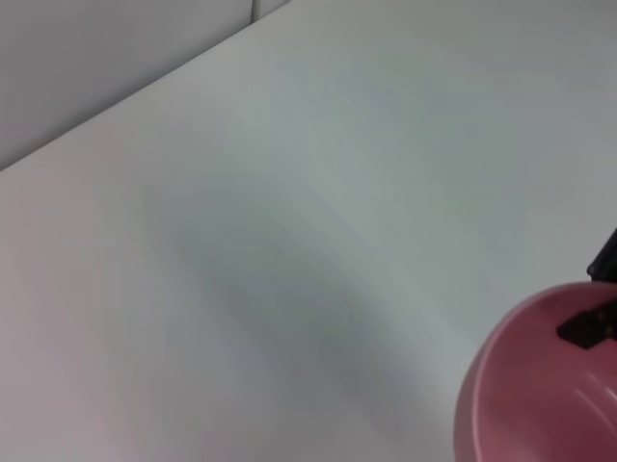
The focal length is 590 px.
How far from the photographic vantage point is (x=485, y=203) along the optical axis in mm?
456

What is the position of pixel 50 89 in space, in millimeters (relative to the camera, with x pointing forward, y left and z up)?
(436, 188, 108)

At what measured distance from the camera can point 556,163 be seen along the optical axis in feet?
1.54

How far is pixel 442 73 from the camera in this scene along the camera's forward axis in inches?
19.47

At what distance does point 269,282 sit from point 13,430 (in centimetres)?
19.1

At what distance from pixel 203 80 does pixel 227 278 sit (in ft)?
0.54

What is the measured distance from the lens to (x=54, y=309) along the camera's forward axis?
1.338ft

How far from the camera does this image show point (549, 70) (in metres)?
0.51

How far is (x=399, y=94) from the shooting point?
1.576 feet

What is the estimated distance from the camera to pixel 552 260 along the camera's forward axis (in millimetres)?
451

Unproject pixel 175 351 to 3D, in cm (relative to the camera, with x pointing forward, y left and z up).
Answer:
(40.8, 9.1, -7.9)

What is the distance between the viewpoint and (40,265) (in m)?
0.42

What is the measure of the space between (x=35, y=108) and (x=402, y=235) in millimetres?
287

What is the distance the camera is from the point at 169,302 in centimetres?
41.6

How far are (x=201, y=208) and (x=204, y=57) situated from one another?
133mm

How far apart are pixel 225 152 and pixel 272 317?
0.13m

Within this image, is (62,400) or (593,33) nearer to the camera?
(62,400)

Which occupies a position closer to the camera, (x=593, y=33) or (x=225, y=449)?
(x=225, y=449)

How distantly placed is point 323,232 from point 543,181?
179mm

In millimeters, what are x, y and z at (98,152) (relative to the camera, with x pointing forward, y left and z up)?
(441, 155, 63)
